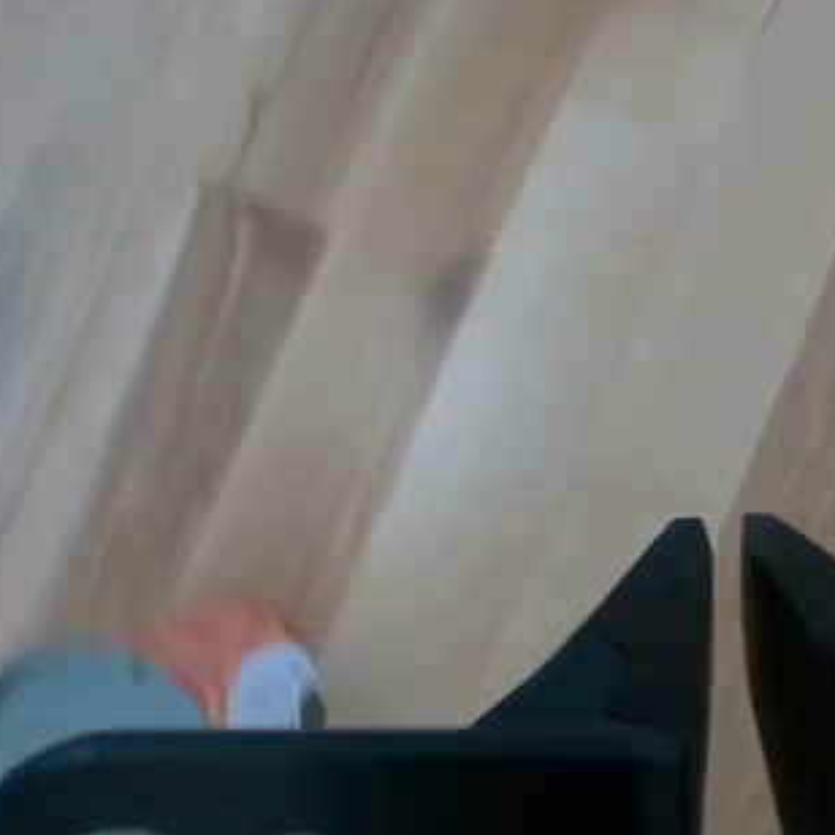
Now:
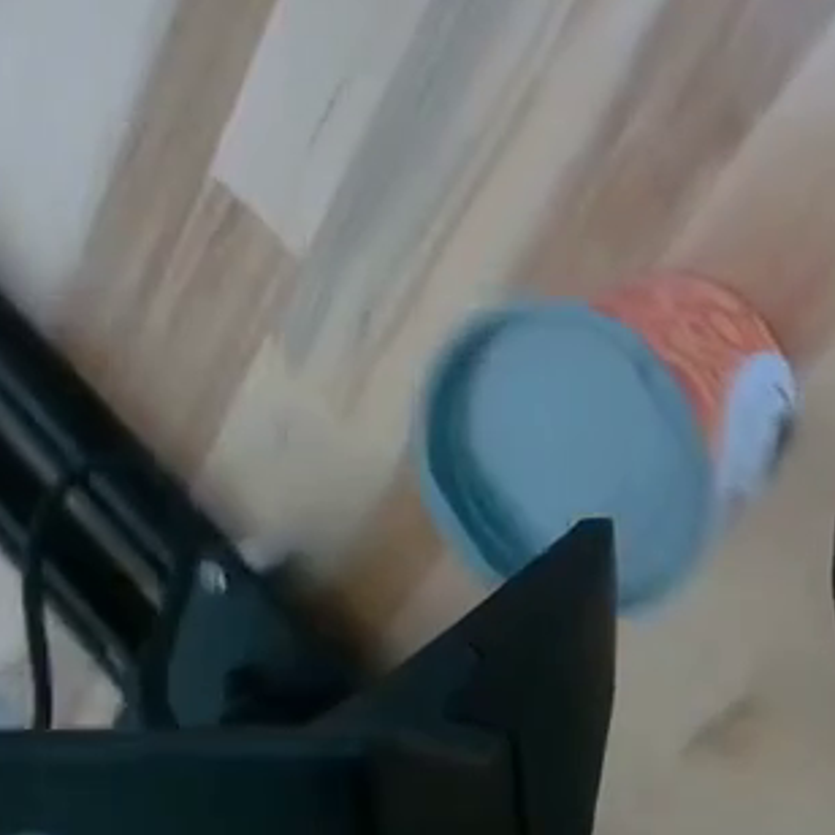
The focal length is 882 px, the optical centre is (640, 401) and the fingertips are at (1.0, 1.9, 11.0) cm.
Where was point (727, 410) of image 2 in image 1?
[232, 685]
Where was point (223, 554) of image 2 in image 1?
out of view
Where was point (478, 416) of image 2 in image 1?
out of view
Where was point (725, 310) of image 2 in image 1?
[234, 614]
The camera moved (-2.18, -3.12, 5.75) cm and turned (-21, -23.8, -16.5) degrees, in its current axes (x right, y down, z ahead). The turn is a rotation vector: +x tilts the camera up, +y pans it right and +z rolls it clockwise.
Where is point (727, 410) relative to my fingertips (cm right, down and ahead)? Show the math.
In image 1: (232, 685)
Lens distortion: small
Corrected for the turn = (232, 685) rotated by (21, 23.8, 16.5) degrees = (618, 280)
Parallax in y = 280 − 410 = -130 px
Pixels from centre = 280 − 401 = -121 px
Depth = (focal length × move down − pixels from centre × move ahead) / parallax = (882 × (-3.12) − (-121) × 5.75) / (-130) = (-2751.84 − (-695.75)) / (-130) = -2056.09 / (-130) = 15.8 cm
Right of the camera = (x − centre x) × depth / focal length = (727 − 640) × 15.8 / 882 = 1.6 cm
Down from the camera = (y − centre y) × depth / focal length = (410 − 401) × 15.8 / 882 = 0.2 cm
From the fingertips = (right, down, depth) − fingertips = (1.6, 0.2, 15.8) − (1.0, 1.9, 11.0) = (0.6, -1.7, 4.8) cm
Between the fingers? no
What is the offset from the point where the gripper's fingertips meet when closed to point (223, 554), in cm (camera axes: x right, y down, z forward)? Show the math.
In image 1: out of view, so can't triangulate
Depth ≈ 27.1 cm
Right of the camera = (x − centre x) × depth / focal length = (223 − 640) × 27.1 / 882 = -12.8 cm
Down from the camera = (y − centre y) × depth / focal length = (554 − 401) × 27.1 / 882 = 4.7 cm
From the fingertips = (right, down, depth) − fingertips = (-12.8, 4.7, 27.1) − (1.0, 1.9, 11.0) = (-13.8, 2.8, 16.1) cm
Between the fingers? no
